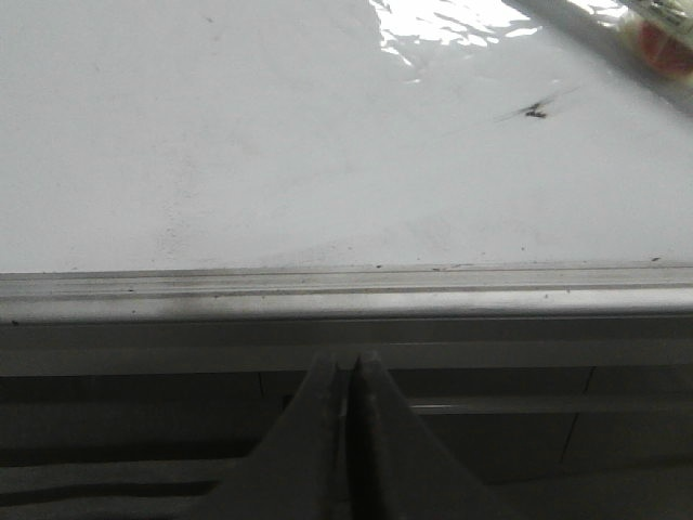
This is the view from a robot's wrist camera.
Depth of the spot at pixel (259, 210) from the viewer? I need it in metres. Roughly is fine. Use a full sentence. Answer: The spot at pixel (259, 210) is at a depth of 0.21 m.
Which is closer to the camera if you compare the spot at pixel (340, 465) and the spot at pixel (343, 304)? Use a full sentence. Answer: In the comparison between the spot at pixel (340, 465) and the spot at pixel (343, 304), the closer to the camera is the spot at pixel (340, 465).
camera to the spot at pixel (405, 44) distance pls
I need it in metres. Roughly is fine. Use a full sentence. Answer: In camera coordinates, the spot at pixel (405, 44) has a depth of 0.22 m.
Guess how far the spot at pixel (677, 191) is from the lens. I need it in metres. Roughly is fine. Use a full sentence. Answer: In this image, the depth of the spot at pixel (677, 191) is roughly 0.20 m.
Estimate how far from the lens the spot at pixel (299, 230) is. I need it in metres. Roughly is fine. Use a full sentence. Answer: The range from the camera to the spot at pixel (299, 230) is 0.21 m.
